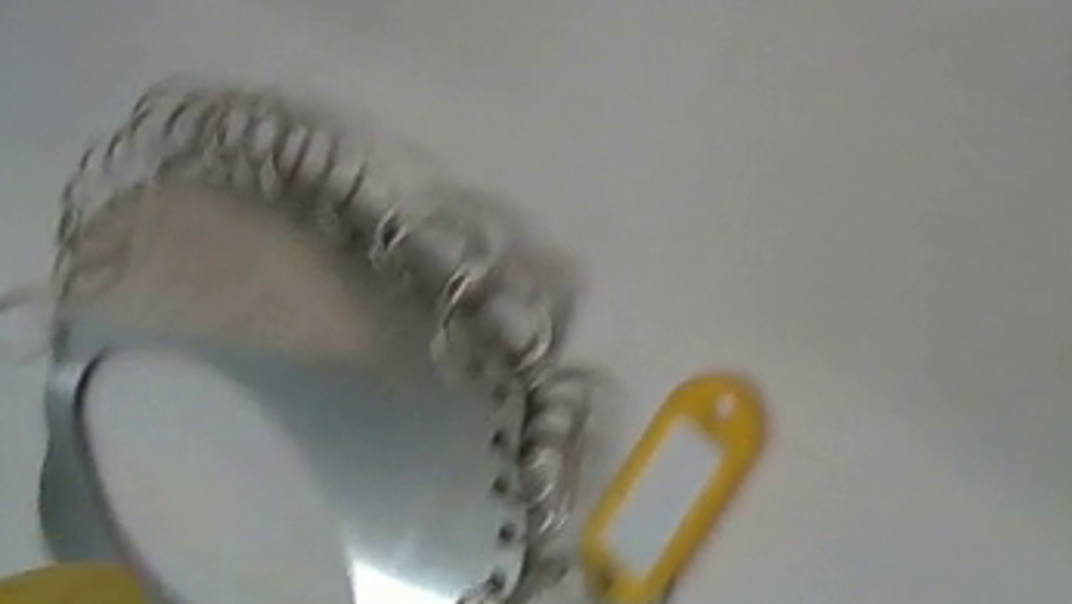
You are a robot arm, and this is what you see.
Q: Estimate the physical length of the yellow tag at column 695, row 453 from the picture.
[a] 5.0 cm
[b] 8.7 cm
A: [a] 5.0 cm
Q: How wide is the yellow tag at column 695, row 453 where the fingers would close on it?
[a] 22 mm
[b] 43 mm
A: [a] 22 mm
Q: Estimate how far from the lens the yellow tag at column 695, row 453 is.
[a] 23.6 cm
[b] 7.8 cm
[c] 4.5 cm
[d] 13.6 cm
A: [a] 23.6 cm
